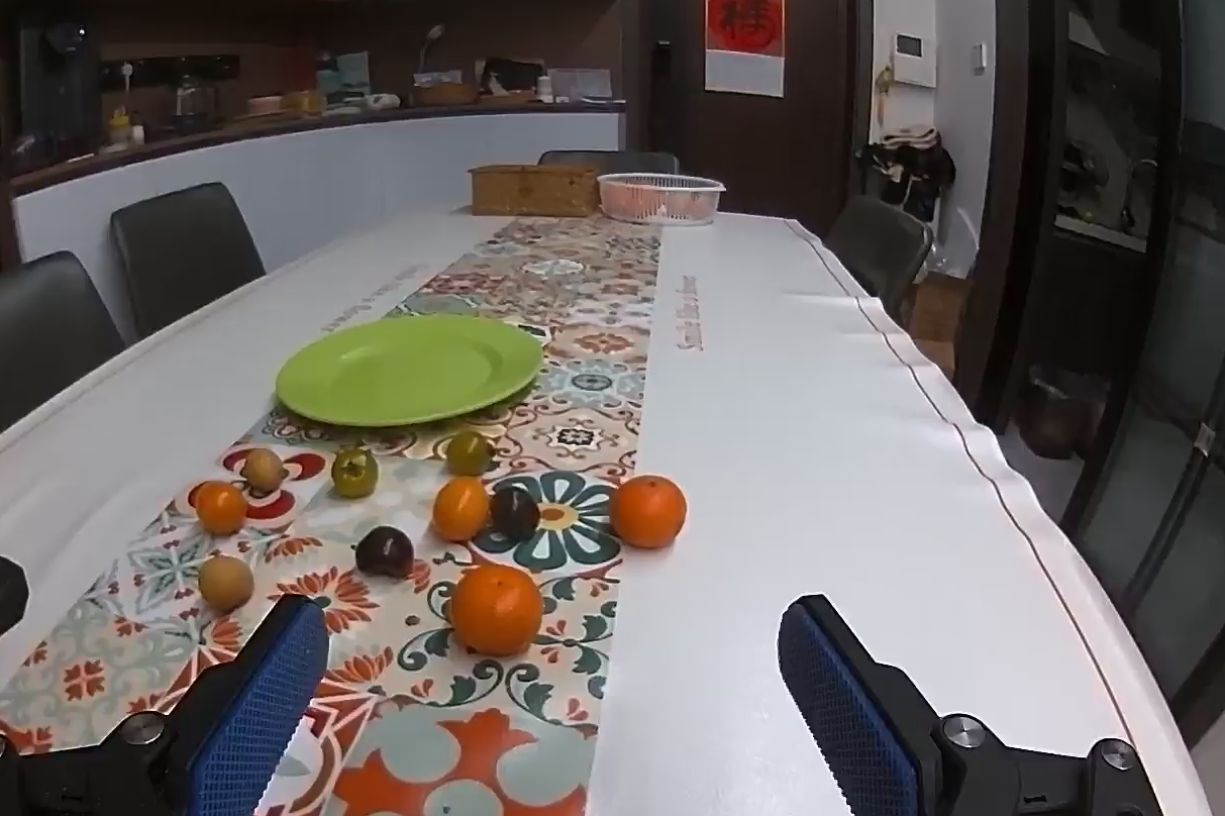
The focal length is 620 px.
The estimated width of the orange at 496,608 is 3.9 centimetres.
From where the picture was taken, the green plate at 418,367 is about 51.8 centimetres away.
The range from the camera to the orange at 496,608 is 24.7 centimetres.
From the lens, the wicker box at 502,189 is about 120.8 centimetres away.
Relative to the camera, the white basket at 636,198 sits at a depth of 114.3 centimetres.
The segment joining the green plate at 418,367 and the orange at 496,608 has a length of 31.1 centimetres.
